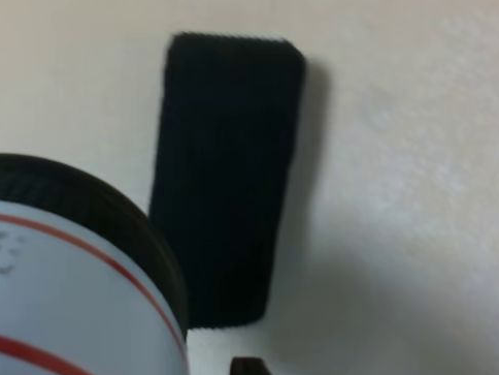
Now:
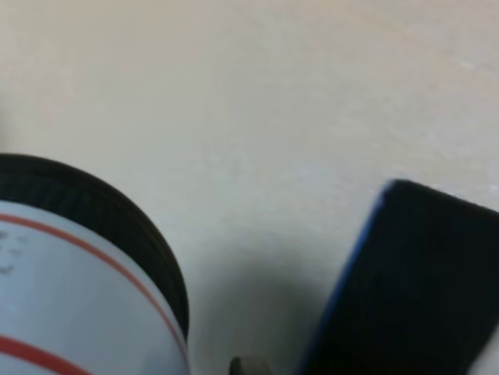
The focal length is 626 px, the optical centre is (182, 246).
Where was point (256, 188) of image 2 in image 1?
[73, 95]
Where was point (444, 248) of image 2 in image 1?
[228, 103]
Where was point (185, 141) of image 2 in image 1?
[3, 67]
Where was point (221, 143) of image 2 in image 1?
[33, 61]
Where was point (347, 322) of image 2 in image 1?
[169, 194]
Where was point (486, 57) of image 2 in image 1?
out of view
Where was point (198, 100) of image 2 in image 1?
[4, 28]
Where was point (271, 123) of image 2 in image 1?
[69, 32]
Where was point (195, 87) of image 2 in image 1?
out of view
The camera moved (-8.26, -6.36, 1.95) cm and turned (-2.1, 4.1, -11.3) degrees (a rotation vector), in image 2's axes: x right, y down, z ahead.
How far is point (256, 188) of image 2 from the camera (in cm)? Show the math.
Match in image 1: (73, 95)
Lens distortion: small
Corrected for the turn = (73, 95) rotated by (2.1, -4.1, 11.3) degrees = (60, 45)
Disparity in x = 60 - 256 = -196 px
Pixels from centre = 60 - 182 = -122 px
Depth = (focal length · move right - pixels from centre · move ahead) / disparity = (626 · (-8.26) - (-122) · 1.95) / (-196) = (-5170.76 - (-237.9)) / (-196) = -4932.86 / (-196) = 25.2 cm
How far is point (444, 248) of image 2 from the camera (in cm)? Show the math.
Match in image 1: (228, 103)
Lens distortion: small
Corrected for the turn = (228, 103) rotated by (2.1, -4.1, 11.3) degrees = (213, 87)
Disparity in x = 213 - 444 = -231 px
Pixels from centre = 213 - 182 = 31 px
Depth = (focal length · move right - pixels from centre · move ahead) / disparity = (626 · (-8.26) - 31 · 1.95) / (-231) = (-5170.76 - 60.45) / (-231) = -5231.21 / (-231) = 22.6 cm
